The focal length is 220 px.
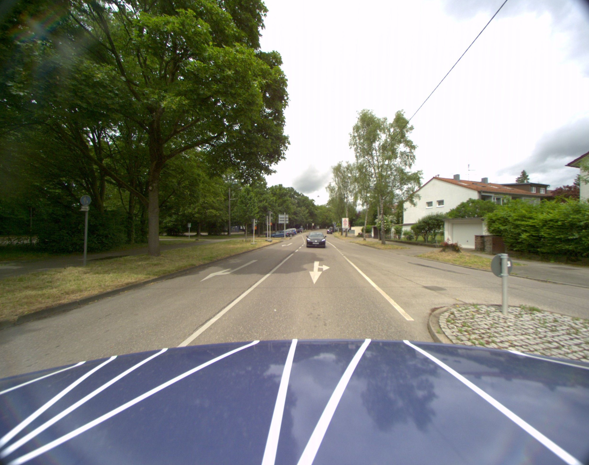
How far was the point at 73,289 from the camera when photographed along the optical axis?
5818 mm

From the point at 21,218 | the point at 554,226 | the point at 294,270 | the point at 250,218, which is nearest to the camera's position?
the point at 294,270

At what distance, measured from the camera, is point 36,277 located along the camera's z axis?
692 centimetres

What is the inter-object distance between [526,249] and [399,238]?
17783mm

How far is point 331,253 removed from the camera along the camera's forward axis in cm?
1604

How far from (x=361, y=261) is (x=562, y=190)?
139 feet

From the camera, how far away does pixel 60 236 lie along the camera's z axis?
12.2 metres

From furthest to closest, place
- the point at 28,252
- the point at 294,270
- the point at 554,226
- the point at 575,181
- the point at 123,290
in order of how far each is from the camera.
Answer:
the point at 28,252, the point at 575,181, the point at 554,226, the point at 294,270, the point at 123,290

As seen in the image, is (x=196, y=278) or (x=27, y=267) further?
(x=27, y=267)

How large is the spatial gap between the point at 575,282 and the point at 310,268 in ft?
29.7

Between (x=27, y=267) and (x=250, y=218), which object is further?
(x=250, y=218)

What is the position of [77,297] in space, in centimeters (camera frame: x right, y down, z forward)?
(-528, 158, 531)

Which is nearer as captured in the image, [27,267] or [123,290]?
[123,290]

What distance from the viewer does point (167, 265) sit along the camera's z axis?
31.8 feet

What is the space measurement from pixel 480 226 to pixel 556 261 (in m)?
7.45

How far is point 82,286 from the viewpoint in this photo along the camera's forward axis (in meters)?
6.09

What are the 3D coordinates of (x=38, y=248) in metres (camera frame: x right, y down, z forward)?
(-17.51, 1.11, 14.90)

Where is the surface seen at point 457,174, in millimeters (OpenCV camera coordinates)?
(26136, -9311, 34563)

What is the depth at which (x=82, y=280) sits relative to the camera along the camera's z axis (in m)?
6.87

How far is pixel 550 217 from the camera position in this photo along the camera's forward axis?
10192mm

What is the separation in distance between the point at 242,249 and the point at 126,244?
377 inches

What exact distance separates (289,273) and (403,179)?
17.5 meters

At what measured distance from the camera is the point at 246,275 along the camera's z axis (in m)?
8.44
